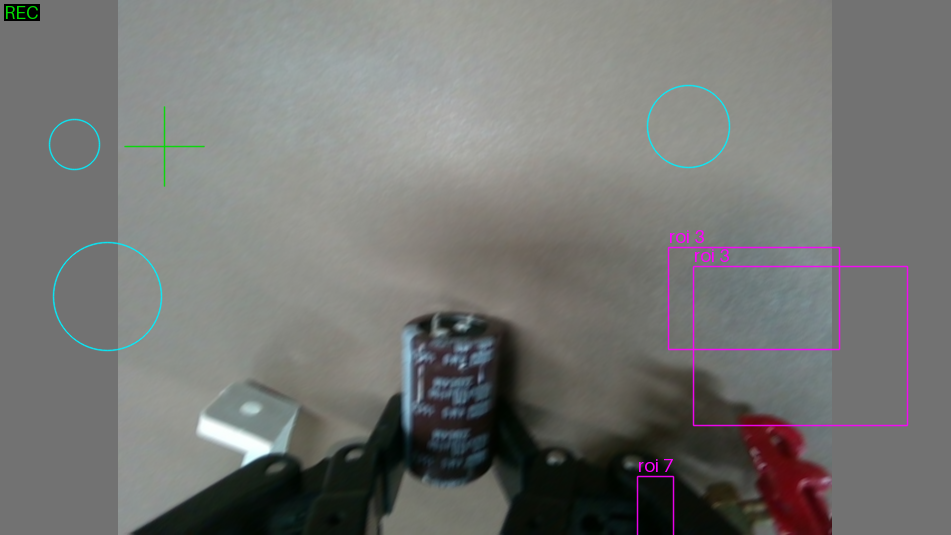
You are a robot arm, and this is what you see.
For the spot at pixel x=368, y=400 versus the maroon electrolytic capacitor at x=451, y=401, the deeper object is the spot at pixel x=368, y=400.
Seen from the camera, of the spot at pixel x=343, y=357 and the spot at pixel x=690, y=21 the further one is the spot at pixel x=343, y=357.
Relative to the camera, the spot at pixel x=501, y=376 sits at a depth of 15.0 cm.
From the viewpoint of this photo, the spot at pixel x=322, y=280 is 15.0 cm away.
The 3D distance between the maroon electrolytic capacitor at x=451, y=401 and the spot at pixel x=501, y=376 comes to 3.1 cm.
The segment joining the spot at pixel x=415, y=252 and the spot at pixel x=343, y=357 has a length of 4.7 cm.
